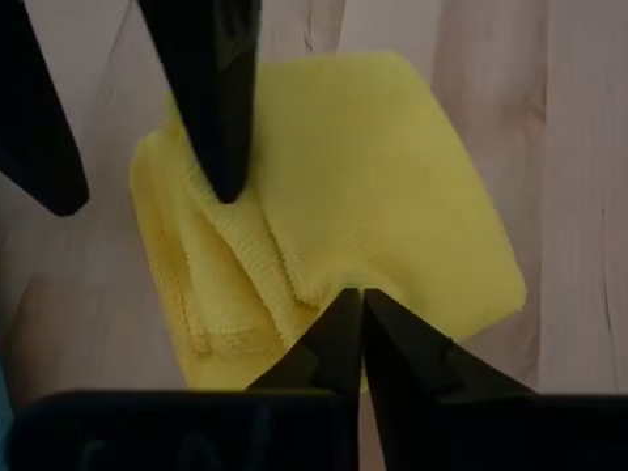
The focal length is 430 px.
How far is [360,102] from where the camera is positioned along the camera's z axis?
131 mm

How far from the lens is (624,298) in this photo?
0.155 meters

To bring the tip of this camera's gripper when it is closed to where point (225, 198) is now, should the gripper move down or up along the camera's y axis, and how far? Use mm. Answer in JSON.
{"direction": "up", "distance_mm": 29}

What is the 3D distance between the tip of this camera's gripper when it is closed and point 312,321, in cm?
1.5

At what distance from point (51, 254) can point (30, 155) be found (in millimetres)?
61

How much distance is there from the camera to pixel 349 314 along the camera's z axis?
0.087 meters

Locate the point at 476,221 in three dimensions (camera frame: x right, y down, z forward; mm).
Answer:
(48, -4, 124)

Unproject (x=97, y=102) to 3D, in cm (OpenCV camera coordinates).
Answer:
(-8.6, -5.3, 17.1)

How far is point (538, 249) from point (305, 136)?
0.332 ft

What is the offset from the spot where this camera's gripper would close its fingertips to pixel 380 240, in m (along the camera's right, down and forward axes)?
(0.005, -0.019, 0.011)

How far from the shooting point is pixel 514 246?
0.523 feet

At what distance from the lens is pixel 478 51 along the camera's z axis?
18.1 centimetres

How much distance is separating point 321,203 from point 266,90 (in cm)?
3.8

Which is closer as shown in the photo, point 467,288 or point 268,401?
point 268,401

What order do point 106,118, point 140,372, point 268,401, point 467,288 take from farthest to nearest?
point 106,118
point 140,372
point 467,288
point 268,401

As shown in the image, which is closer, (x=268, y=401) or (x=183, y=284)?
(x=268, y=401)

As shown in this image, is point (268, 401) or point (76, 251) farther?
point (76, 251)

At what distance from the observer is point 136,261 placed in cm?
15.5

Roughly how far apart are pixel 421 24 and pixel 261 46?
0.233 ft

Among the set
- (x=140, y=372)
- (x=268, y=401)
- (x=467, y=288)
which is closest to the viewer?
(x=268, y=401)

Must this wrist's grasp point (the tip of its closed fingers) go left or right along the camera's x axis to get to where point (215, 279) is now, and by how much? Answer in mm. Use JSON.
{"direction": "left", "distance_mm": 41}

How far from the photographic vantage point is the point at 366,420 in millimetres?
143

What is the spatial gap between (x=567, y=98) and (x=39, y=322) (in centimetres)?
22.3

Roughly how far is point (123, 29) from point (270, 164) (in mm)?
112

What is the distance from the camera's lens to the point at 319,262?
0.378ft

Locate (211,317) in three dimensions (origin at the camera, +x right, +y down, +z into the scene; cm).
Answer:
(-2.8, 2.2, 11.6)

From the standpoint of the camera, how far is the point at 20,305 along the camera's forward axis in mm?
150
